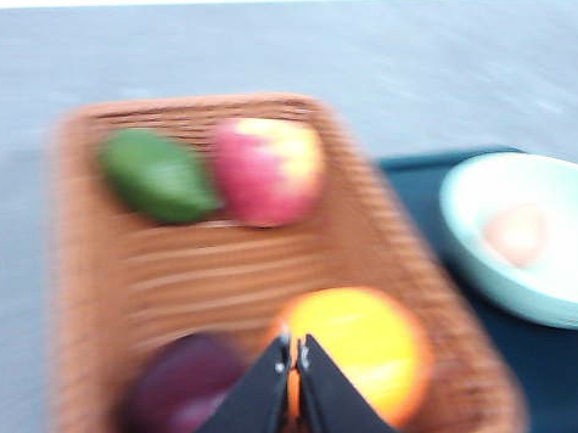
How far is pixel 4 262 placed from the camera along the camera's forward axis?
0.365 metres

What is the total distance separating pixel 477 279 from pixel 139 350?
0.211 m

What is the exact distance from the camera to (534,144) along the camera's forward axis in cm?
52.1

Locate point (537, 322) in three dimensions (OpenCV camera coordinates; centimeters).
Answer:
(16.5, 7.1, 36.6)

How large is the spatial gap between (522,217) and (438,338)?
0.520 ft

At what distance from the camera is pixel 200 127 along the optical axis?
415 mm

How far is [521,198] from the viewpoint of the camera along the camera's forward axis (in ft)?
1.354

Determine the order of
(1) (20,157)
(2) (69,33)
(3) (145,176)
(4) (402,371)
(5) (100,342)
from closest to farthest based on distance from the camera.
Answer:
(4) (402,371) < (5) (100,342) < (3) (145,176) < (1) (20,157) < (2) (69,33)

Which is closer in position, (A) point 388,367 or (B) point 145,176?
(A) point 388,367

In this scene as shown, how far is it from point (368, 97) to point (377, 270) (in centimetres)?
27.1

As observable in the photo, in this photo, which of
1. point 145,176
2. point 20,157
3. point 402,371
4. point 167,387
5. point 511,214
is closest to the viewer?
point 167,387

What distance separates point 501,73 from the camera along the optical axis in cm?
61.7

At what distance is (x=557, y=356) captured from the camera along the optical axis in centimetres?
34.6

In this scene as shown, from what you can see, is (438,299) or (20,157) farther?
(20,157)

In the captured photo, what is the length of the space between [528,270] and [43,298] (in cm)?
32.3

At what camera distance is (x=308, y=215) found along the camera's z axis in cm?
40.1

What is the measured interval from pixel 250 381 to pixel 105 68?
1.689 ft

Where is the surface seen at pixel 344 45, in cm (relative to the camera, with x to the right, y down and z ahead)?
(6.4, -19.6, 63.5)

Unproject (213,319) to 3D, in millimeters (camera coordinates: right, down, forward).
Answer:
(-45, 62, 333)

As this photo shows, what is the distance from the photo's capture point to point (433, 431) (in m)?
0.271

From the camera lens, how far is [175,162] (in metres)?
0.361

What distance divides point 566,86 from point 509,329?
1.201 ft

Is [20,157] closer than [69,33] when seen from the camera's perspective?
Yes
